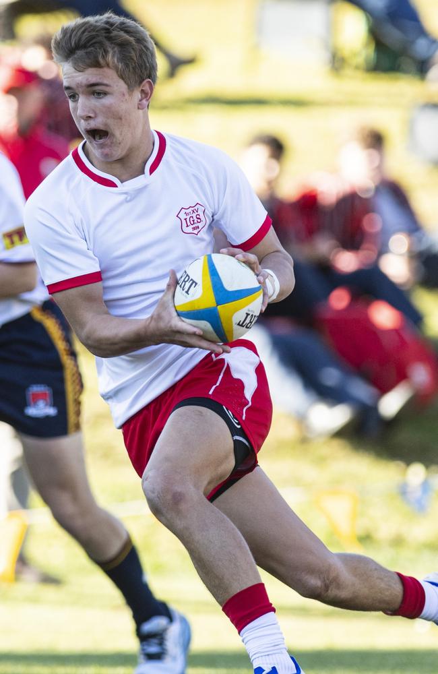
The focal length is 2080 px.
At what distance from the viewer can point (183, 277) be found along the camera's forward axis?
7.00m

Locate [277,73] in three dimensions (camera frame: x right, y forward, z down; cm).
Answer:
(125, 4472, -567)

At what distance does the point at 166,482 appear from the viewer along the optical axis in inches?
266

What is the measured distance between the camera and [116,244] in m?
7.43

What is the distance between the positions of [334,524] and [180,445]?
6.99 meters

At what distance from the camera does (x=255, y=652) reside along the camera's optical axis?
6.76 m

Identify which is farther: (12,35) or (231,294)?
(12,35)

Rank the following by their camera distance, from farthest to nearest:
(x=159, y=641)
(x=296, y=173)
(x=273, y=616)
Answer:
(x=296, y=173)
(x=159, y=641)
(x=273, y=616)

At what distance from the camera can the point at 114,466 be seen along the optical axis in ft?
63.1

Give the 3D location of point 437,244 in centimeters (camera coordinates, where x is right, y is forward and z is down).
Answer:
(248, 2359, -105)

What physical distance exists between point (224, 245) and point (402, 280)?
12787mm

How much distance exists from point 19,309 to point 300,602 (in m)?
4.10

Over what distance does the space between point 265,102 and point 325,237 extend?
71.2 ft

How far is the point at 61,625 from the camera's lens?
11898 mm

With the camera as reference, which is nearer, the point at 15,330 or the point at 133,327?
the point at 133,327

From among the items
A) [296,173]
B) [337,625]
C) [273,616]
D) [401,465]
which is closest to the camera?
[273,616]

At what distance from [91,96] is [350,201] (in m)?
13.3

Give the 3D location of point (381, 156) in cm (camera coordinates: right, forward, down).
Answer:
(166, 2116, -184)

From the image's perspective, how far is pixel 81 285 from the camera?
730cm

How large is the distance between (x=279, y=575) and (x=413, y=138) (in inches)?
1057

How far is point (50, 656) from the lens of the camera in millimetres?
10437

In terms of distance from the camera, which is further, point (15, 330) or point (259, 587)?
point (15, 330)

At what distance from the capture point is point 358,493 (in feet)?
53.1
